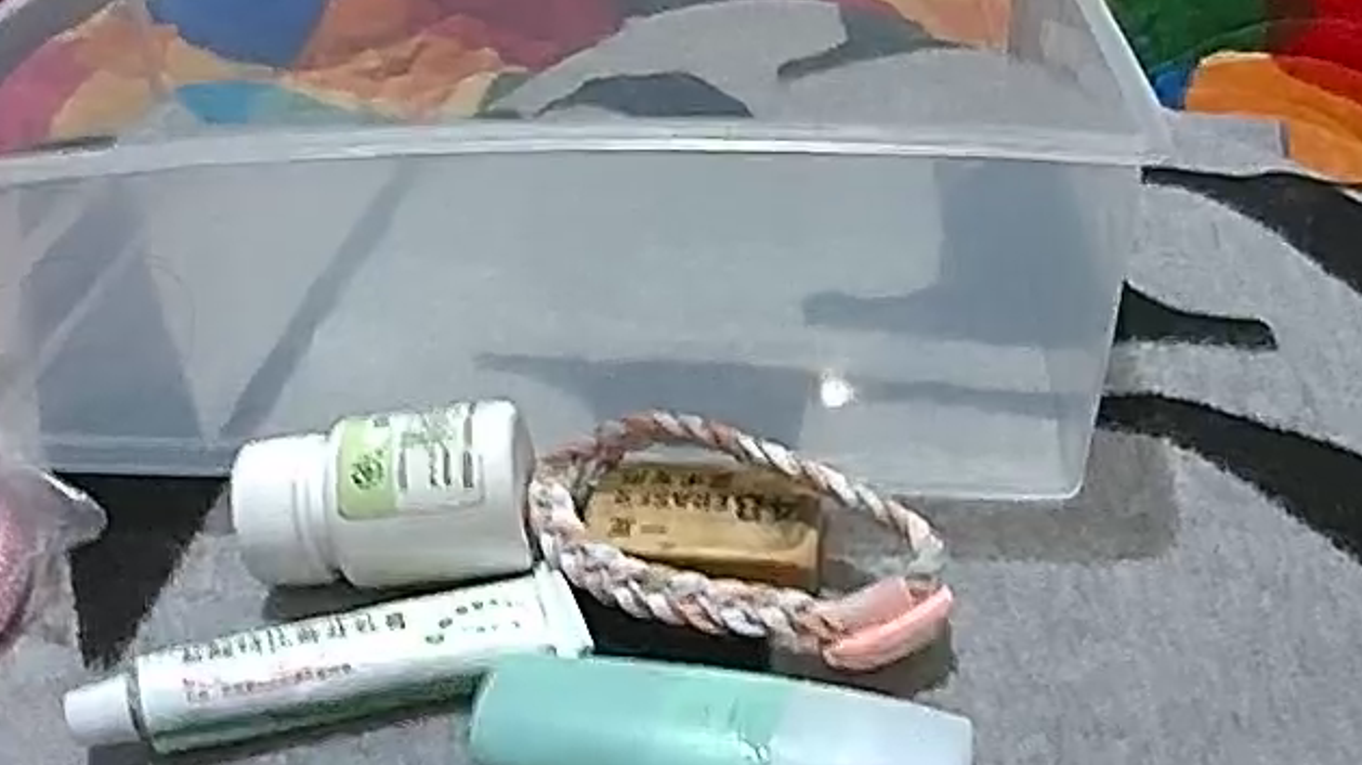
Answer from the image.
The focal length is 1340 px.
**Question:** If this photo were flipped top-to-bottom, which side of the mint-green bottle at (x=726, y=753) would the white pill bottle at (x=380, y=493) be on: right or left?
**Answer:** Left

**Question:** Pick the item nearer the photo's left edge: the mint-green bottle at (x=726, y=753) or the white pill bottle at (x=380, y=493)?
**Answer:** The white pill bottle

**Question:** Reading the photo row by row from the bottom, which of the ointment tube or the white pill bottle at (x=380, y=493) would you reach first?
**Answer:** The ointment tube

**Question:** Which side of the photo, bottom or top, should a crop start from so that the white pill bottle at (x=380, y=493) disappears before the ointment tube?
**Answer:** Top

